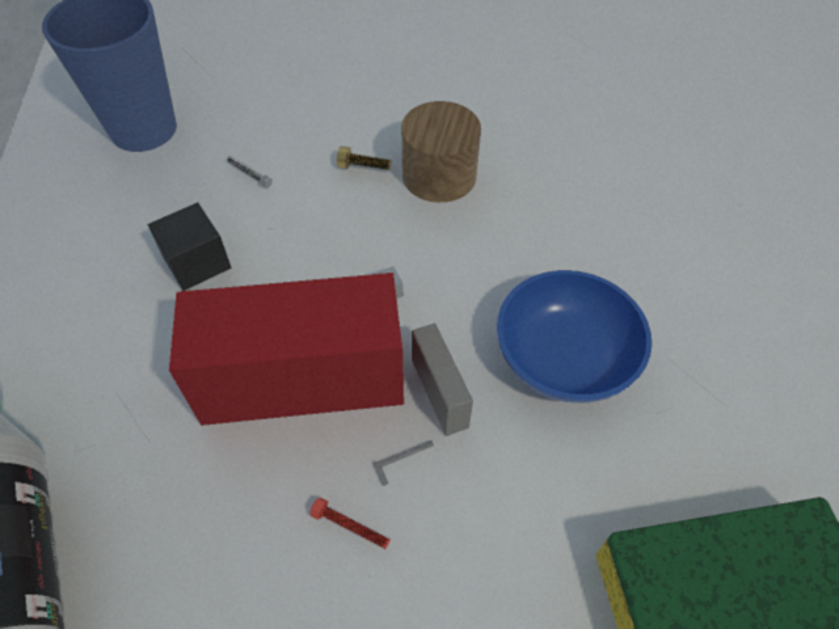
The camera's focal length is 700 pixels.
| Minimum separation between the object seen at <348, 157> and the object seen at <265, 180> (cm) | 4.5 |
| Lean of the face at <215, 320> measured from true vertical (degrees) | 90 |
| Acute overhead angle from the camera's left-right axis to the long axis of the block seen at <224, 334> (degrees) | 7 |
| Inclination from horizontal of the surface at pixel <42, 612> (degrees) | 71 |
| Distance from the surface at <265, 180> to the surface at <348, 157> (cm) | 5.8 |
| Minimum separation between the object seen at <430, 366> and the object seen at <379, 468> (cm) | 0.8 |
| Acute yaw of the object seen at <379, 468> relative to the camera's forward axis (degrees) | 66 |
